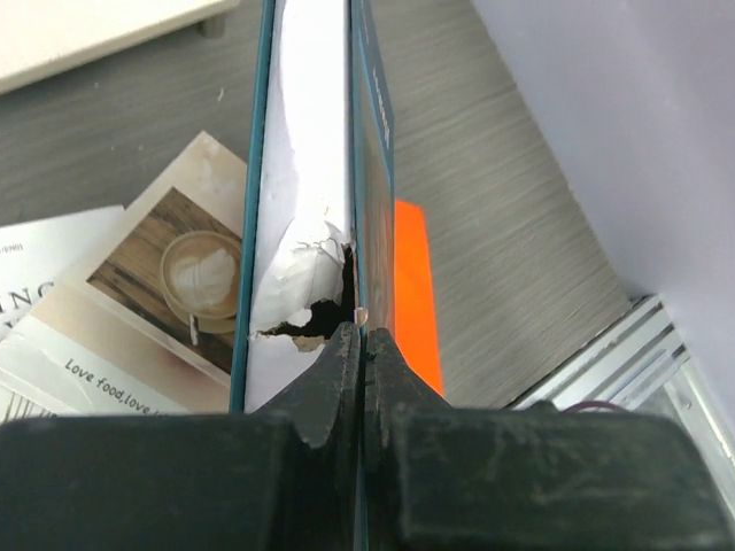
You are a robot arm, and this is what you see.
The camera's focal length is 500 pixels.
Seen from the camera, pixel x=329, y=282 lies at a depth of 146 mm.
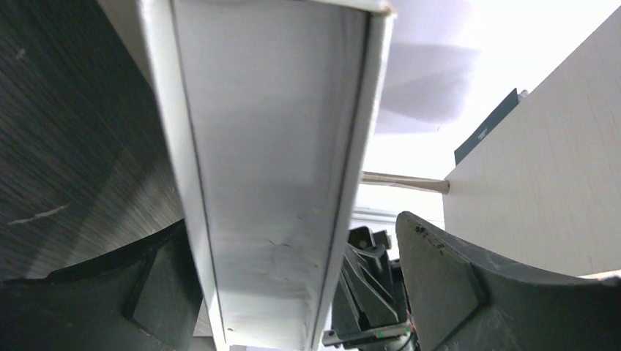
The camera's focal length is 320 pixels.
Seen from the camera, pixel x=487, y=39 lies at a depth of 418 mm.
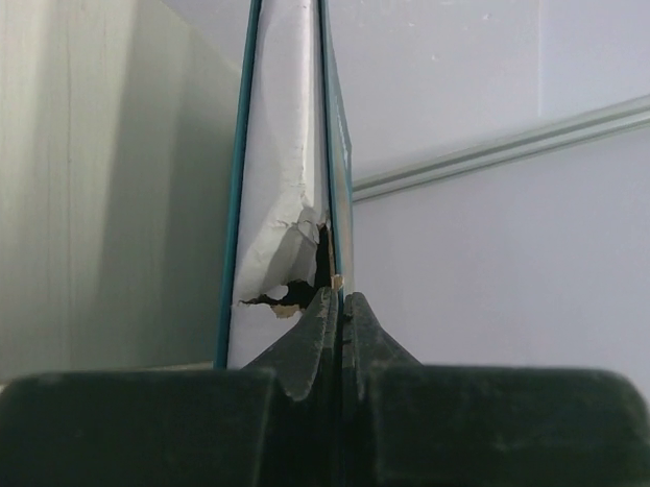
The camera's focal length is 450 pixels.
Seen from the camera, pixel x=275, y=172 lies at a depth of 143 mm.
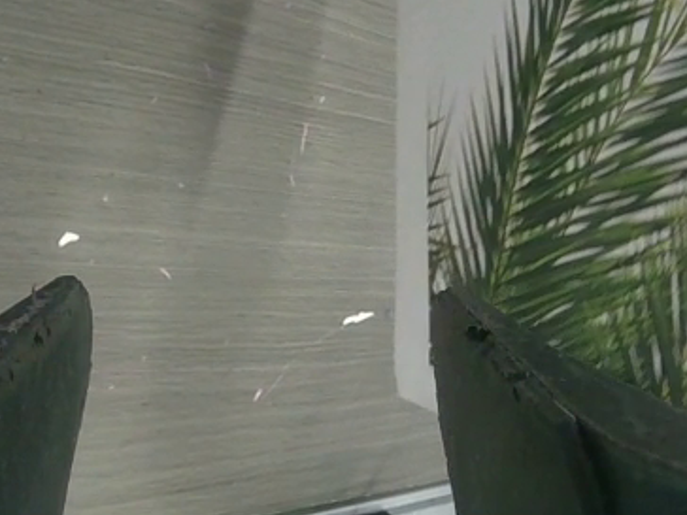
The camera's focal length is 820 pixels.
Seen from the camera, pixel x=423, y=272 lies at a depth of 327 mm.
